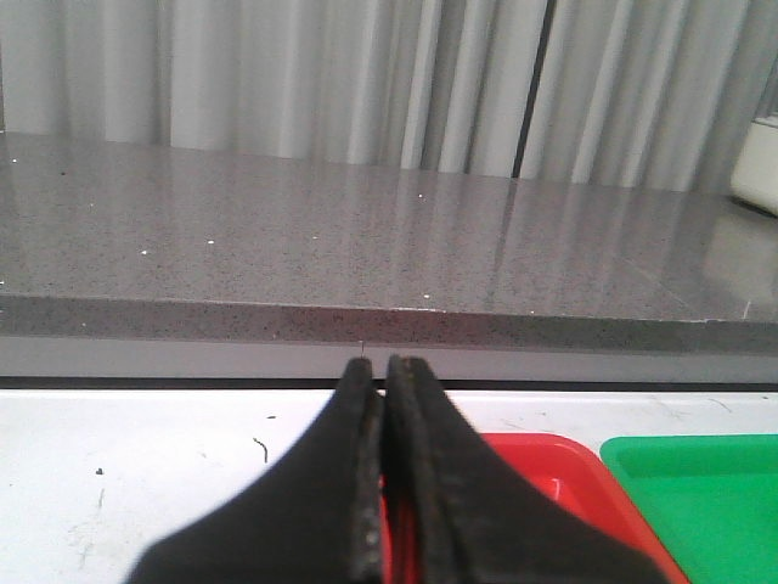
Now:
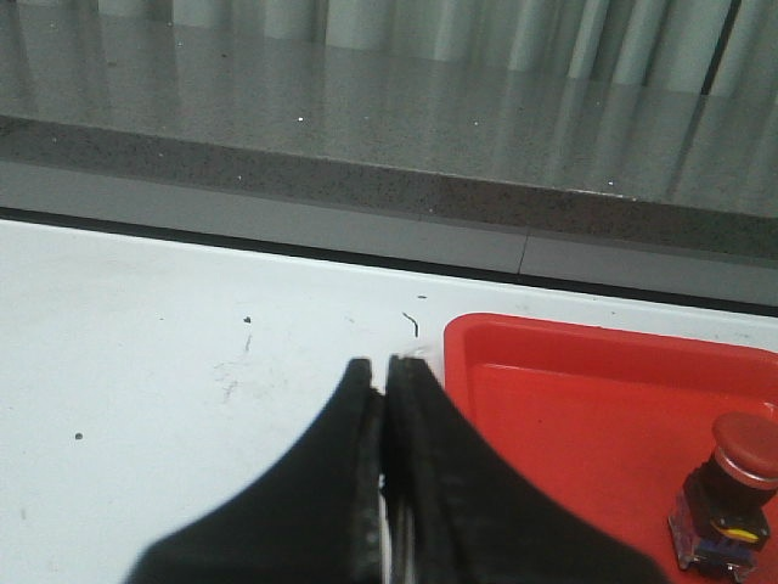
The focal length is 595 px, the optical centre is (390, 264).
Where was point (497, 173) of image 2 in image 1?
[331, 296]
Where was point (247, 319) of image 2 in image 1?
[99, 471]
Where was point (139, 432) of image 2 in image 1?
out of view
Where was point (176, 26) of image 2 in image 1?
[10, 135]
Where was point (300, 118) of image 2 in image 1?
[145, 251]
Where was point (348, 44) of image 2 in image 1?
[193, 144]
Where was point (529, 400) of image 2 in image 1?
hidden
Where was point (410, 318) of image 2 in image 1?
[260, 442]
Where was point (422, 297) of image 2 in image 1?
[271, 417]
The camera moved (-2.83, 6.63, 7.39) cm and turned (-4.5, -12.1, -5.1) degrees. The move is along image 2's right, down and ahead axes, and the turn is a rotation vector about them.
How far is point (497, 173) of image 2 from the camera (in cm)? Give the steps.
In image 1: (331, 296)
Lens distortion: small
Corrected for the turn = (331, 296) rotated by (4.5, 12.1, 5.1) degrees = (456, 249)
Shift in y = 249 - 173 = 76 px
Pixels from centre = 249 - 264 = -15 px
Depth = (focal length * move down - pixels from centre * move ahead) / shift = (595 * 6.63 - (-15) * 7.39) / 76 = (3944.85 - (-110.85)) / 76 = 4055.7 / 76 = 53.4 cm
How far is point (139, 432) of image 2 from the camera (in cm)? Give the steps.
In image 1: out of view, so can't triangulate
Depth by eye ≈ 33.8 cm
